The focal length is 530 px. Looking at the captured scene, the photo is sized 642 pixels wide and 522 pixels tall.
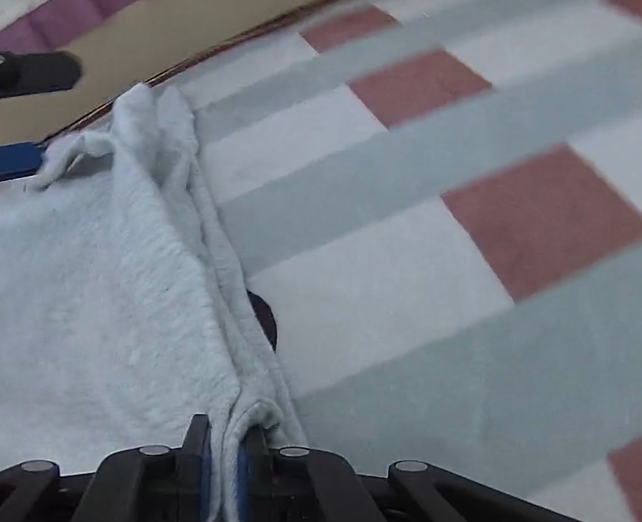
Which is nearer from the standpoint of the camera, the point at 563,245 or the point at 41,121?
the point at 563,245

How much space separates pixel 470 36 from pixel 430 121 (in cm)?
11.0

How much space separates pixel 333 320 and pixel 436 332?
0.139 feet

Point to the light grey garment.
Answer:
[68,298]

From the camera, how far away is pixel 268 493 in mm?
94

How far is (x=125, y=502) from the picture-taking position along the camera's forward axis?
70 millimetres

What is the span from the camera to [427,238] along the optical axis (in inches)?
8.88

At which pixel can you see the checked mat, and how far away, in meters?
(491, 212), 0.224 meters

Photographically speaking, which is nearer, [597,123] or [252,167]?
[597,123]

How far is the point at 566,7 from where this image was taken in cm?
33.9

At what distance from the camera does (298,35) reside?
44.8 centimetres

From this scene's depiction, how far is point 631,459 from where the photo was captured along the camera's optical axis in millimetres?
135

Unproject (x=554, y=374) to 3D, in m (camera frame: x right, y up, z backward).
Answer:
(0.079, -0.035, -0.164)

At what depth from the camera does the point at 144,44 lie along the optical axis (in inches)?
18.12

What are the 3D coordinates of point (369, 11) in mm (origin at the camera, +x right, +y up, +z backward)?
(48, 217, -434)

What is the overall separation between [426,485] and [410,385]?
95 mm

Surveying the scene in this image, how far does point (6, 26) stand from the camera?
0.401 m

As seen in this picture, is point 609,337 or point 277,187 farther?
point 277,187

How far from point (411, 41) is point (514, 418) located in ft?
0.964
